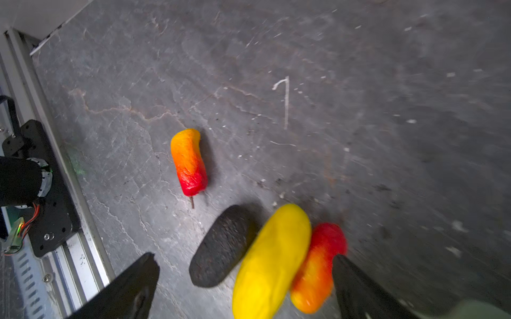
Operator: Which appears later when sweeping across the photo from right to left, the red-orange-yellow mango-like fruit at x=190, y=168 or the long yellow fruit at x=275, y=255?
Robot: the red-orange-yellow mango-like fruit
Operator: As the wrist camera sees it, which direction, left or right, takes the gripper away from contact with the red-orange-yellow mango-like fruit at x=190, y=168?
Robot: right
